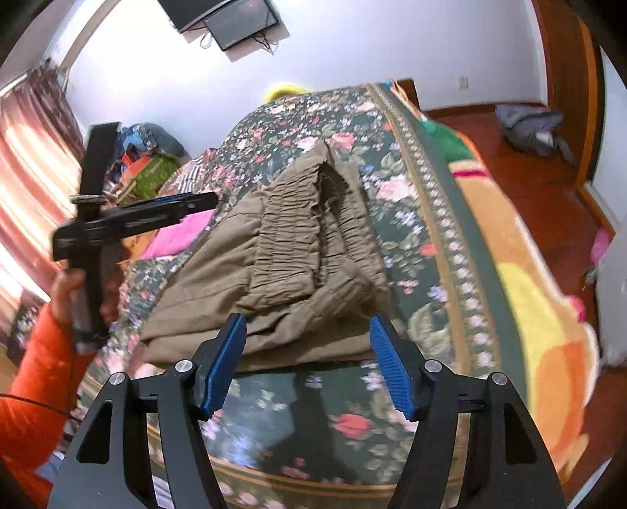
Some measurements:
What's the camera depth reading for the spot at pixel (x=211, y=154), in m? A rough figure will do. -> 1.03 m
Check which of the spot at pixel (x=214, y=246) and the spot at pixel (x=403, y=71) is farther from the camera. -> The spot at pixel (x=403, y=71)
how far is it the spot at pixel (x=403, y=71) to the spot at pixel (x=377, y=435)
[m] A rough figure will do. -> 1.73 m
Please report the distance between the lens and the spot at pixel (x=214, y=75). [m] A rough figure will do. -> 1.16 m
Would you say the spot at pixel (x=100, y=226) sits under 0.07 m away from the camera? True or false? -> False
